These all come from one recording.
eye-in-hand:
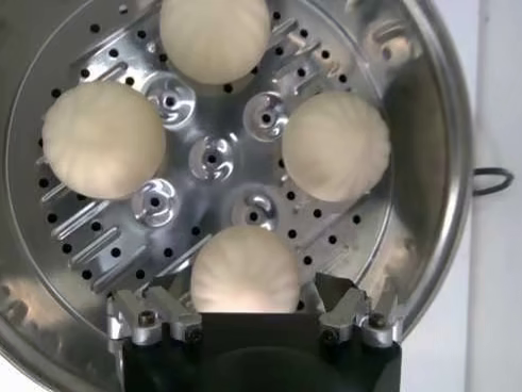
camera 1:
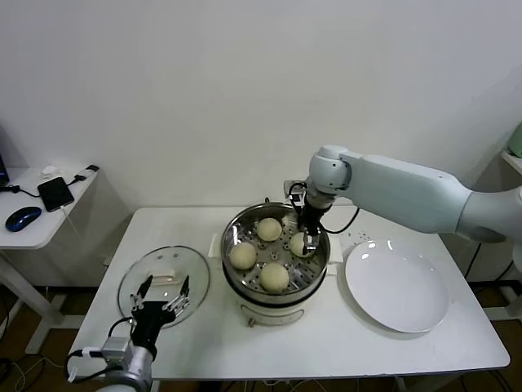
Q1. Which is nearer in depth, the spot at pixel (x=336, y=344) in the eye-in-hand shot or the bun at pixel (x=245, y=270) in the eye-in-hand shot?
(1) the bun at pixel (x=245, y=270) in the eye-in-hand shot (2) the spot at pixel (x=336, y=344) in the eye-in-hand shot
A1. 2

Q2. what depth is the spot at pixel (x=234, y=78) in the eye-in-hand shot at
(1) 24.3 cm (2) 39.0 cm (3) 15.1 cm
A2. 1

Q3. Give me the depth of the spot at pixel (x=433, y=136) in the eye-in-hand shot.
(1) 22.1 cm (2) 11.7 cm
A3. 1

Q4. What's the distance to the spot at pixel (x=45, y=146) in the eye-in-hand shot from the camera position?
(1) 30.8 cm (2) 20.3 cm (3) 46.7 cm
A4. 2

